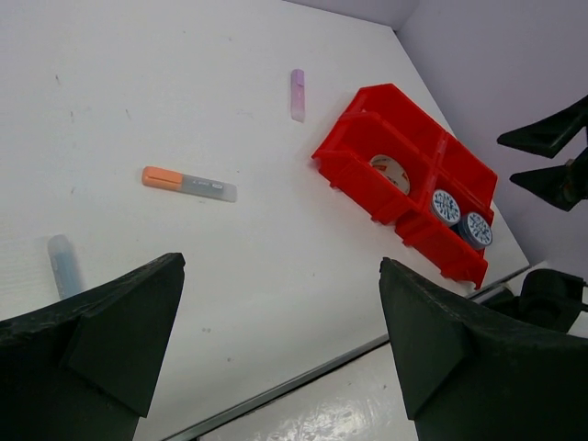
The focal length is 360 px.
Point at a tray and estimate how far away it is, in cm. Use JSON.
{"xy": [354, 165], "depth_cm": 53.5}
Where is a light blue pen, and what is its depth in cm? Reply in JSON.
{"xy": [64, 266], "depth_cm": 35.0}
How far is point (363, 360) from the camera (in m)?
0.47
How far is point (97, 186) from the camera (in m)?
0.41
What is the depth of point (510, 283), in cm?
69.3
